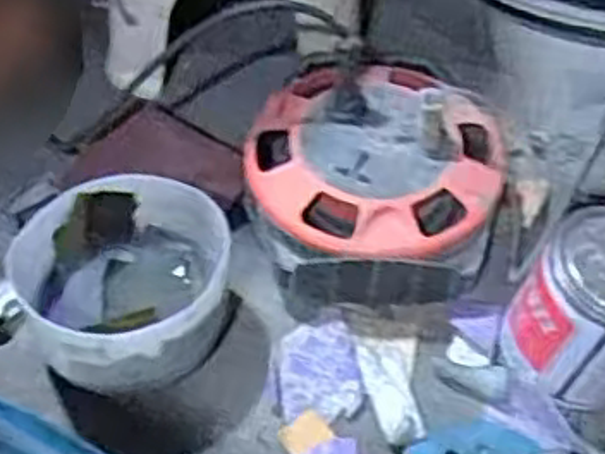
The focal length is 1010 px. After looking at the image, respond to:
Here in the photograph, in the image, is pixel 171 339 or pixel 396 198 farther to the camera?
pixel 396 198

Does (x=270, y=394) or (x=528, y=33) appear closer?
(x=270, y=394)

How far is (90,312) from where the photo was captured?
0.74 m

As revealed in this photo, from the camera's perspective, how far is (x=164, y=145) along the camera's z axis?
836mm

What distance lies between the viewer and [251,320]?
80.2 cm

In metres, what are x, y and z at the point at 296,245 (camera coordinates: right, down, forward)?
(-0.005, 0.014, 0.773)

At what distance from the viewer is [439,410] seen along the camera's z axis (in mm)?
772

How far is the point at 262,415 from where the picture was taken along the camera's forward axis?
752mm

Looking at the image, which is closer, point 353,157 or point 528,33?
point 353,157

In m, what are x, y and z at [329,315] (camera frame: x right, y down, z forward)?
(0.021, 0.070, 0.796)

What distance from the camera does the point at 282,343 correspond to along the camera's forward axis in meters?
0.79

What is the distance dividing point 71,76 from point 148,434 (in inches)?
14.15

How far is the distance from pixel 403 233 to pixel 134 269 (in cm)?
20.6

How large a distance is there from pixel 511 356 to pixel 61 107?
466 millimetres

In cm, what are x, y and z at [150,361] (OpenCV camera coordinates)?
(-10.6, 9.4, 69.5)

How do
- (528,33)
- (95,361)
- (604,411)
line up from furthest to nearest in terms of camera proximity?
(528,33), (604,411), (95,361)

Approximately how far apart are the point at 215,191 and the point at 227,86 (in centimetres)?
14.6

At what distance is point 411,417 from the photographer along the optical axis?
0.73 meters

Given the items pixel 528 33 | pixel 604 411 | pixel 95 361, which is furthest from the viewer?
pixel 528 33

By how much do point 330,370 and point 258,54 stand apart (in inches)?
12.68

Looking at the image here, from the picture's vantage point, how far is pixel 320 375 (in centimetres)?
76.6

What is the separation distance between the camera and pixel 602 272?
691 mm

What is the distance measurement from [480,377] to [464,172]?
156mm
